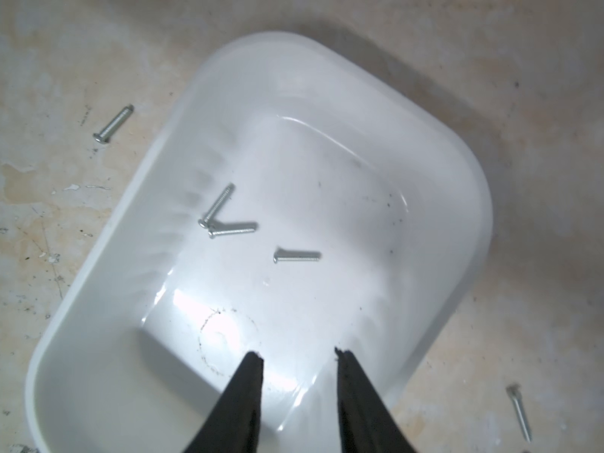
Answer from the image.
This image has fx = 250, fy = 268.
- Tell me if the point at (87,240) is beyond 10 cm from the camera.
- Yes.
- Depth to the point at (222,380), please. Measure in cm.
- Its depth is about 18.7 cm.
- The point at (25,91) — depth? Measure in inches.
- 7.4 in from the camera.
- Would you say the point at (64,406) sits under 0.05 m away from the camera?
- No.
